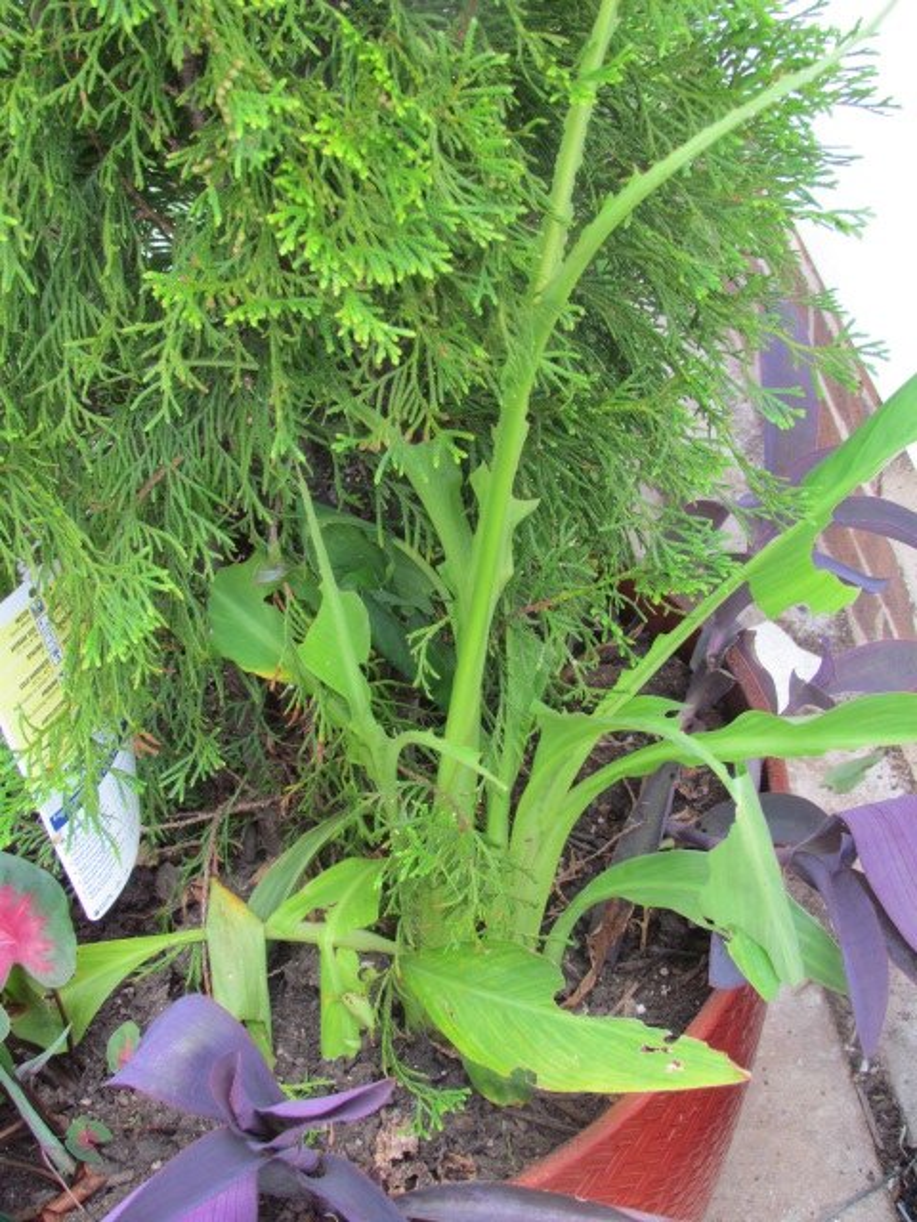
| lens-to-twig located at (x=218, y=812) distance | 107 centimeters |
